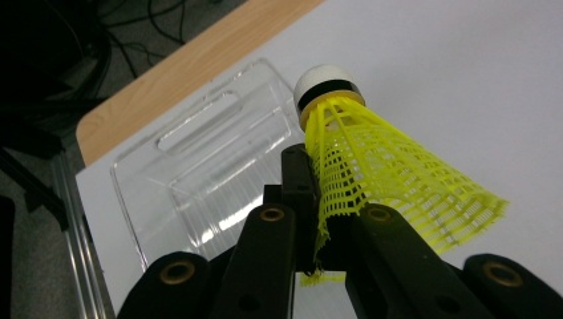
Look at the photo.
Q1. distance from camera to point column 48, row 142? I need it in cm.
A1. Maybe 121.0 cm.

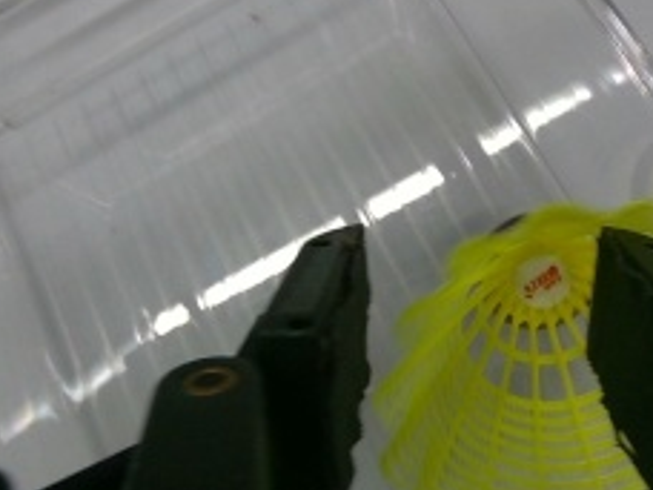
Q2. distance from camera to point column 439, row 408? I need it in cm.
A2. Maybe 15.6 cm.

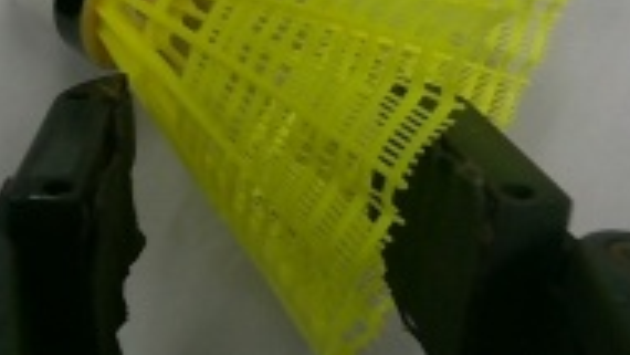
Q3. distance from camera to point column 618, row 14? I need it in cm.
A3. Maybe 12.5 cm.

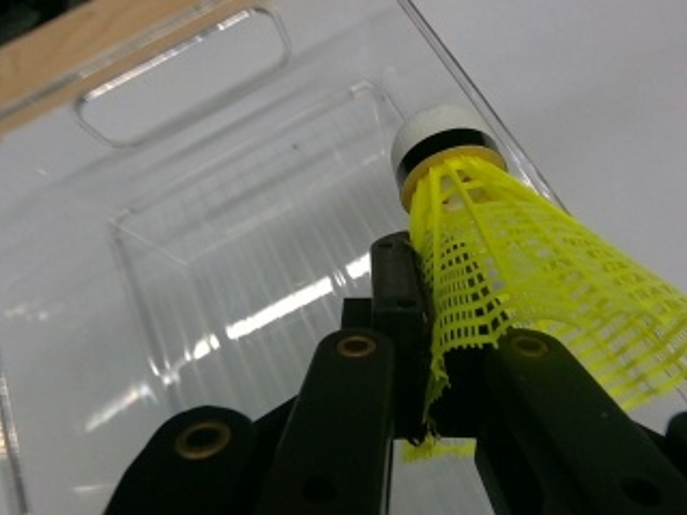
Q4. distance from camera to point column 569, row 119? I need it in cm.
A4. Maybe 19.6 cm.

